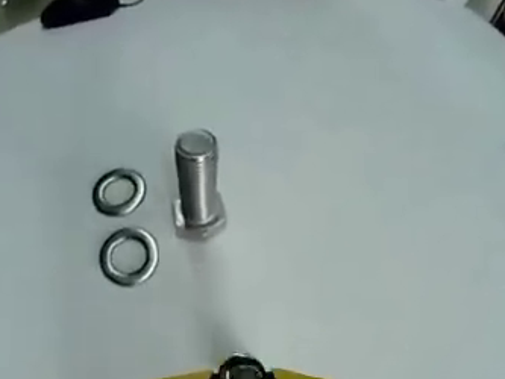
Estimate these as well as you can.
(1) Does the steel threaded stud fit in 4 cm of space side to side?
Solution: Yes
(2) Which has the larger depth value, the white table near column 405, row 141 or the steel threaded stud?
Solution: The white table
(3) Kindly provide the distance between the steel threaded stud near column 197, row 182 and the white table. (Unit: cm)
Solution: 20.0 cm
